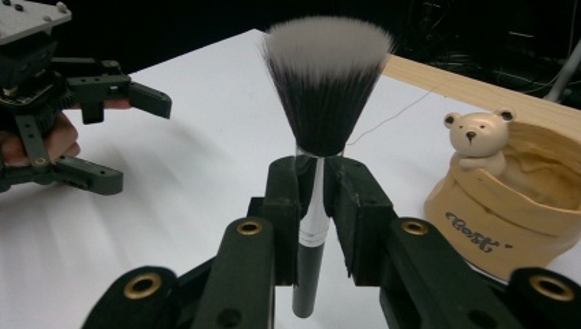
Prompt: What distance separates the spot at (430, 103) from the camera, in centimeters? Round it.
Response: I'd say 35 centimeters.

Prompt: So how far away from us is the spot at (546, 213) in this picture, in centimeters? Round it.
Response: Estimated at 15 centimeters.

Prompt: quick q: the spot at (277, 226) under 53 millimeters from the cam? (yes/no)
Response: no

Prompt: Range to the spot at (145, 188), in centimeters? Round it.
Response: 29 centimeters or so.

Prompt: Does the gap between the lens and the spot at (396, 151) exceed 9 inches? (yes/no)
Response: yes

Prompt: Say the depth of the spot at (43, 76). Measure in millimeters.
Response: Close to 230 millimeters.

